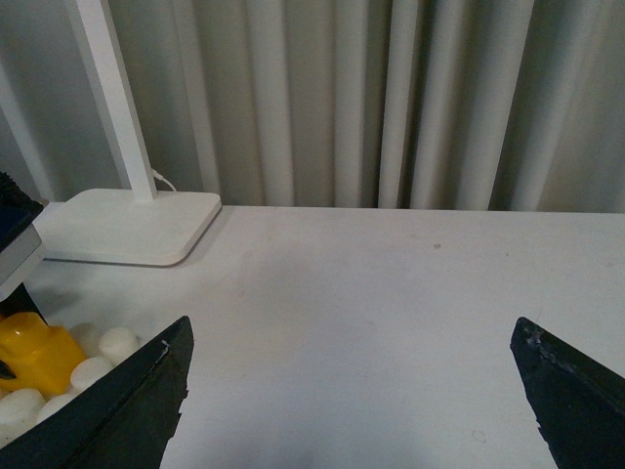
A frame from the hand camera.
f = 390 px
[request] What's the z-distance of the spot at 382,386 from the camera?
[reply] 28.8 cm.
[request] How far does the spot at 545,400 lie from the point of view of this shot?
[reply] 8.6 cm.
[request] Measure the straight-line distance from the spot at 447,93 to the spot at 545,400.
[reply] 44.7 cm.
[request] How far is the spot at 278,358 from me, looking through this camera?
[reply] 31.4 cm.
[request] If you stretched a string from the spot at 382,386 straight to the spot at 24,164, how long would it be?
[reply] 61.5 cm.
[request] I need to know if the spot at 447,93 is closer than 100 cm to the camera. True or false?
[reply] True.
